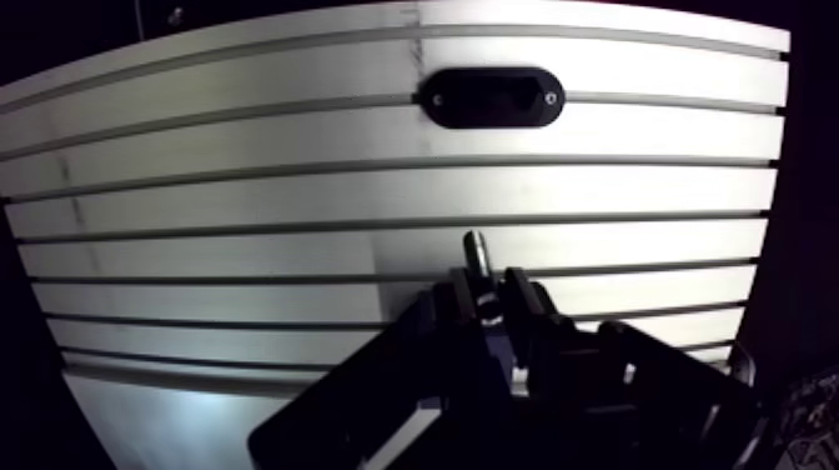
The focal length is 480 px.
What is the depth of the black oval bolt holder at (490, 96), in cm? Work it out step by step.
Physical span ≈ 4.5 cm
Edges: (489, 66), (489, 128)
Apparent span = 128 - 66 = 62 px
Depth = focal length · physical span / apparent span = 480 · 4.5 / 62 = 34.8 cm
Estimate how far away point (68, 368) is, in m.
0.49
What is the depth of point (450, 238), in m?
0.39
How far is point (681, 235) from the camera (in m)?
0.37
